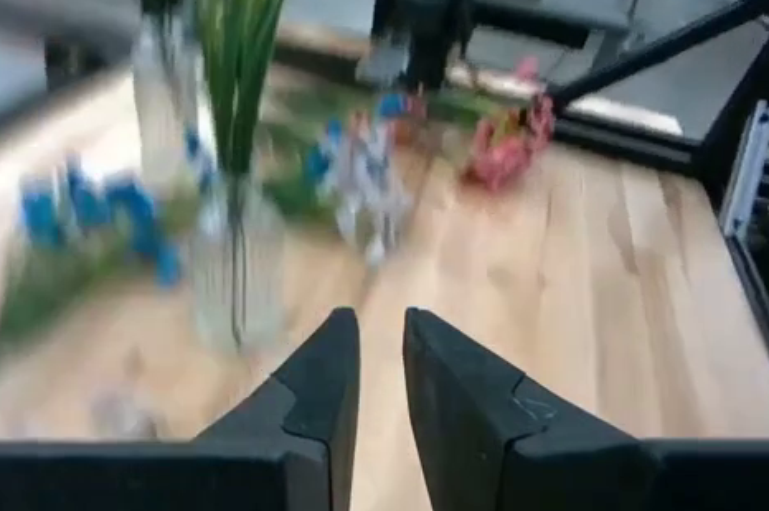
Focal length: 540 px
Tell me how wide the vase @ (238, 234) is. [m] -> Roughly 0.057 m.
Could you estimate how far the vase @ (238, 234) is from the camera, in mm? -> It's about 323 mm away.
